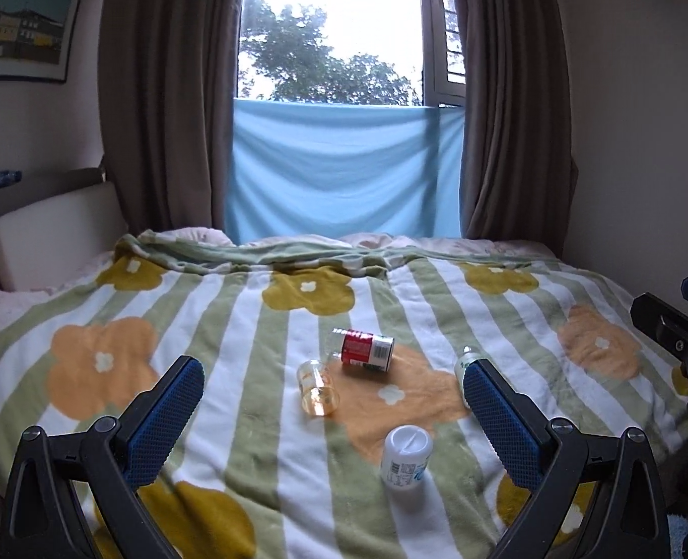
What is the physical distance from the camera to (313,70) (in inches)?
44.83

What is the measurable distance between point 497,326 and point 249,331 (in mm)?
576

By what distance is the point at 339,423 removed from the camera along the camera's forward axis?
0.45 meters

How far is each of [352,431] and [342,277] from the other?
1.619ft

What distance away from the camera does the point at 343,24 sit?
105.7 centimetres

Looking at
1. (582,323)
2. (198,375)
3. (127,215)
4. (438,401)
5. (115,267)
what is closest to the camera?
(198,375)

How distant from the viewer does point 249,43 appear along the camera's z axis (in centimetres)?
104.2

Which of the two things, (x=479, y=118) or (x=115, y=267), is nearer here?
(x=115, y=267)

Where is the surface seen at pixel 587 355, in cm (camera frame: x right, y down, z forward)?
(56.9, 18.1, 54.6)

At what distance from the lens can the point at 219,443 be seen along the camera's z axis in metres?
0.38

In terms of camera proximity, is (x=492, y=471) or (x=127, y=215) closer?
(x=492, y=471)

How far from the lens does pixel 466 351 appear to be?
536mm

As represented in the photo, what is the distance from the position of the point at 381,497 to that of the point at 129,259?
0.91m

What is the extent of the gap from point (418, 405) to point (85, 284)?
854 mm

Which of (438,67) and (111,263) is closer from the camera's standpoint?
(111,263)

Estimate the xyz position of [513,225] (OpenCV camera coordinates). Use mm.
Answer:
(792, -248, 1281)

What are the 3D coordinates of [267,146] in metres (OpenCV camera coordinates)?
(-0.323, -0.568, 1.214)

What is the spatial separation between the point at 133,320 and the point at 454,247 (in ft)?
3.56

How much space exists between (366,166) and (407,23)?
77.3 cm

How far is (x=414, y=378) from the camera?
1.772 ft

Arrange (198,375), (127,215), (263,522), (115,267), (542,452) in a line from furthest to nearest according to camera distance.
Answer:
(127,215) → (115,267) → (263,522) → (198,375) → (542,452)

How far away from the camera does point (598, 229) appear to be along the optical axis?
3.314ft

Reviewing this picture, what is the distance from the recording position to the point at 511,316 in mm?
693
